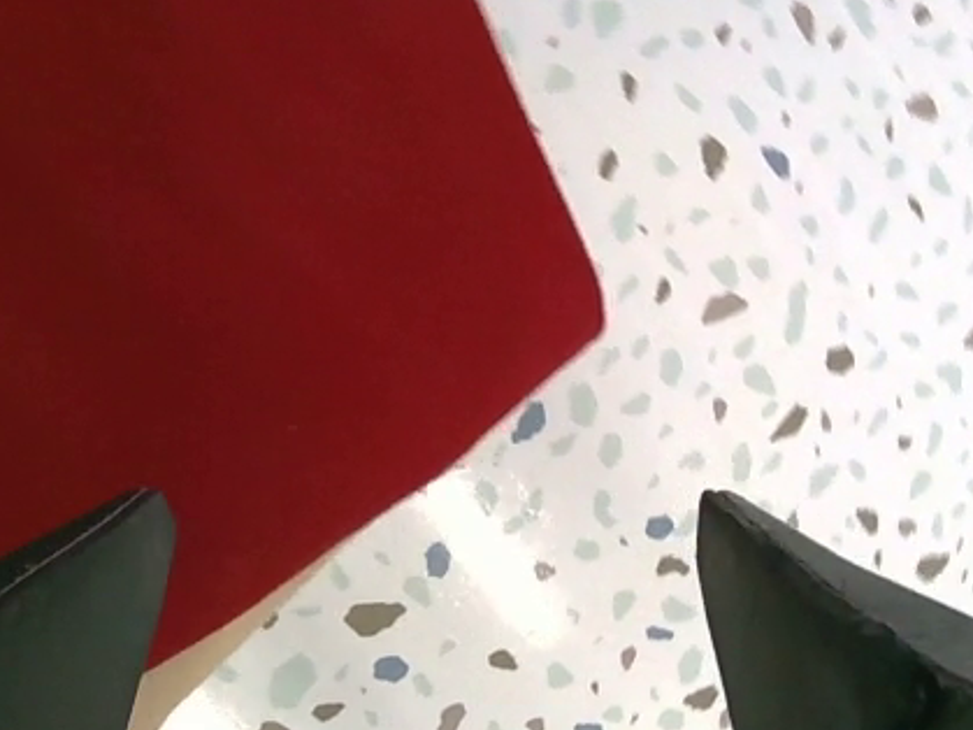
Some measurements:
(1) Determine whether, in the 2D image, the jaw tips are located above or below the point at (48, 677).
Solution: above
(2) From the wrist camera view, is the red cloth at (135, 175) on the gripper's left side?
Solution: yes
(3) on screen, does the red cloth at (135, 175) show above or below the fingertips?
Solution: above
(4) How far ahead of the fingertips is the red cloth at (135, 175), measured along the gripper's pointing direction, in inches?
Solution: approx. 5.2 inches
